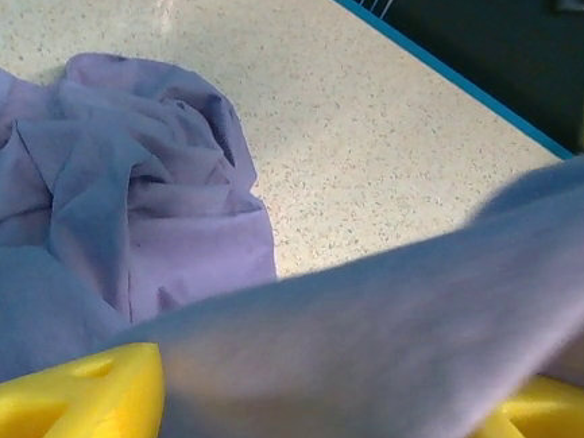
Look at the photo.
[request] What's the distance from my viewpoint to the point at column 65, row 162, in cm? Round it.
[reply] 31
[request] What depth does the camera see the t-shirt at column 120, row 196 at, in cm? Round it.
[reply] 29
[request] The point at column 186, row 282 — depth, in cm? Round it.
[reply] 34
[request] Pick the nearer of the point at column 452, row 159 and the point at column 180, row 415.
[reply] point at column 180, row 415
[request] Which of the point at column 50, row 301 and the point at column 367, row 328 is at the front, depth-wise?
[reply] point at column 367, row 328
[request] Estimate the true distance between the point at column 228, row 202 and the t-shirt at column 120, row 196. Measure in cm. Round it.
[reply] 10
